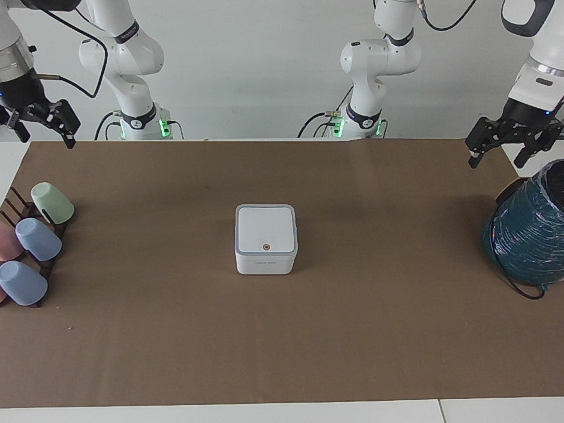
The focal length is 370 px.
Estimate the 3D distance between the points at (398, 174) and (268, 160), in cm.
41.3
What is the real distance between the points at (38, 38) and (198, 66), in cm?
67.5
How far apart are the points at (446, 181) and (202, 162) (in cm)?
77.5
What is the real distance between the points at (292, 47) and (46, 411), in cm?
157.5
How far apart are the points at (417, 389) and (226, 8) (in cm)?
147.4
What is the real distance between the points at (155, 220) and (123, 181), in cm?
18.9
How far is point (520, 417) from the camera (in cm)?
78.0
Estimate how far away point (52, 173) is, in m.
1.148
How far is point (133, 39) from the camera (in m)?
1.053
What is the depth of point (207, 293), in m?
0.924
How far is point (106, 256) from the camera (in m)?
0.980
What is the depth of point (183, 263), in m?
0.973
